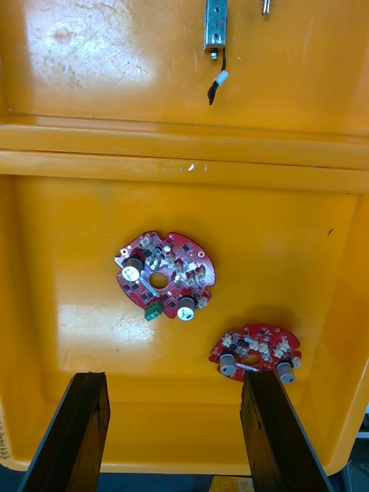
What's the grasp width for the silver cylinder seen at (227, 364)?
I'd say 1.6 cm.
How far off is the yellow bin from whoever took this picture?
The camera is 18.3 cm from the yellow bin.
